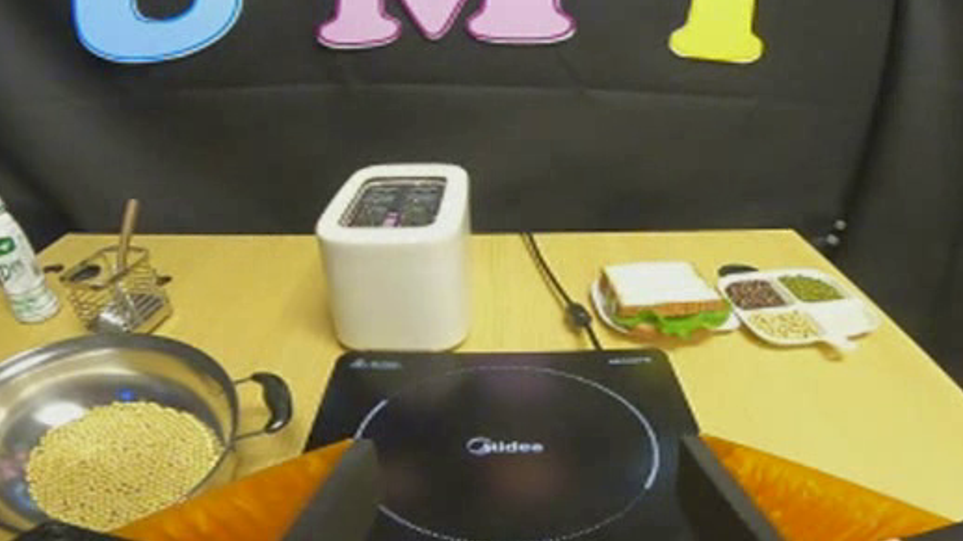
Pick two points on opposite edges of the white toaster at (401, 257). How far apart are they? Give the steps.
Actual size ≈ 12.3 cm
Opposite edges: (322, 257), (467, 257)
Apparent size = 467 − 322 = 145 px
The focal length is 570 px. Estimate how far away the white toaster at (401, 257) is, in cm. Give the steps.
Distance = focal length × actual size / apparent size = 570 × 12.3 / 145 = 48.4 cm
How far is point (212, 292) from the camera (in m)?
0.622
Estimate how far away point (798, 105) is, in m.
0.796
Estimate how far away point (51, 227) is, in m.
0.794
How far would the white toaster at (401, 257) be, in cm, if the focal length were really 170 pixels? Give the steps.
Distance = focal length × actual size / apparent size = 170 × 12.3 / 145 = 14.4 cm
